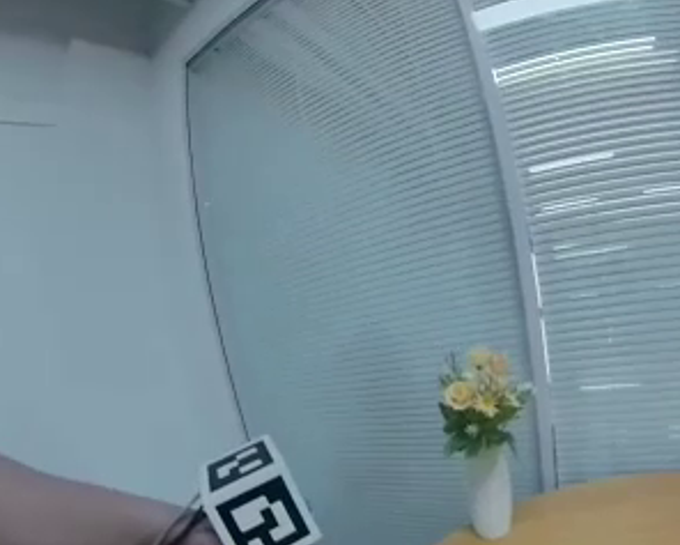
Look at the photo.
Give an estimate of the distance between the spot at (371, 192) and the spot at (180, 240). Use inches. I get 31.9 in.
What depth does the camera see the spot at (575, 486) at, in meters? The camera is 0.501 m from the spot at (575, 486).
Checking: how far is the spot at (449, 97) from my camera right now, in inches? Roughly 33.2 in from the viewpoint.
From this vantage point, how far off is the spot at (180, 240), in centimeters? The camera is 136.9 cm from the spot at (180, 240).
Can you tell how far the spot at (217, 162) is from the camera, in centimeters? I'd estimate 129.6 cm.
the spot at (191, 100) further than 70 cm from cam Yes
